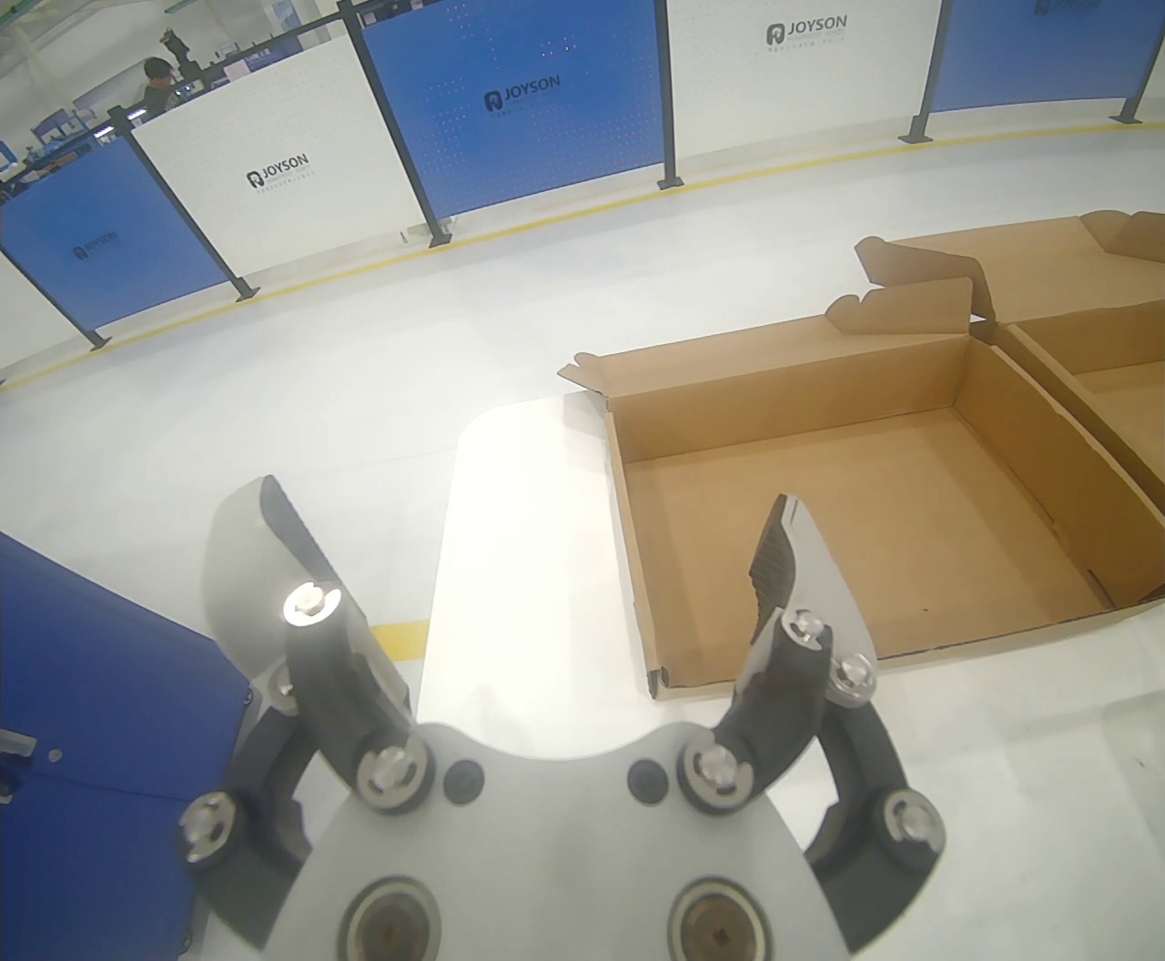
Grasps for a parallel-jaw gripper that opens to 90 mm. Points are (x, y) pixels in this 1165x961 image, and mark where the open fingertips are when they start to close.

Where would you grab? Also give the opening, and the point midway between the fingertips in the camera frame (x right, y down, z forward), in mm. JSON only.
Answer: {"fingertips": [[610, 542], [649, 534]], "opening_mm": 29, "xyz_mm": [47, 43, 317]}

